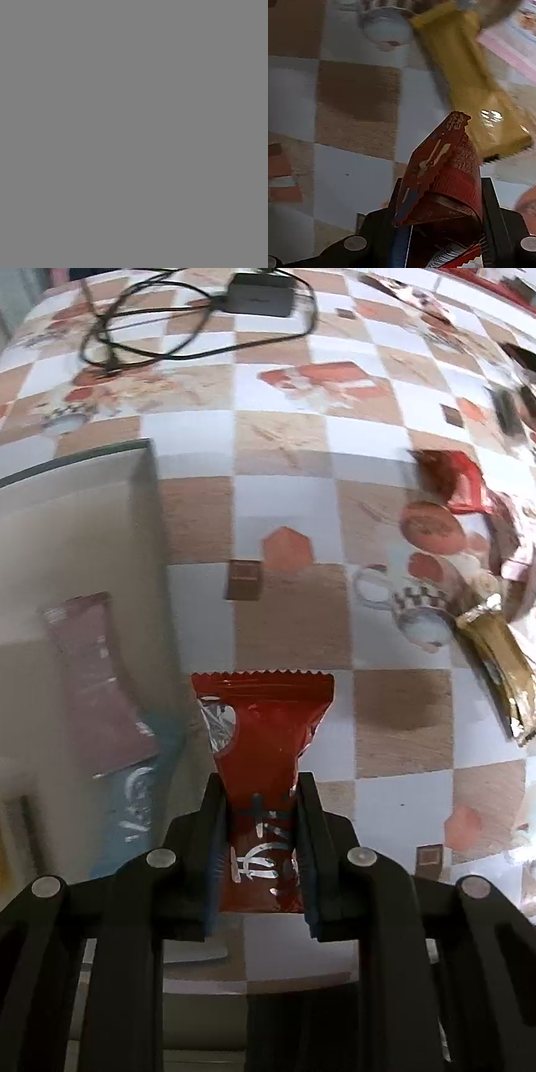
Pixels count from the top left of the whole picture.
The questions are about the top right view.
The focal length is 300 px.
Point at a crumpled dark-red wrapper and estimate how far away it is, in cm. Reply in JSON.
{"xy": [446, 181], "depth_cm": 8.9}
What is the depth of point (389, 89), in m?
0.177
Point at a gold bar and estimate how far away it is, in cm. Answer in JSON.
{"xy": [466, 74], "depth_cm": 15.6}
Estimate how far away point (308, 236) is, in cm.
20.6
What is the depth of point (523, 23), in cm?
15.5
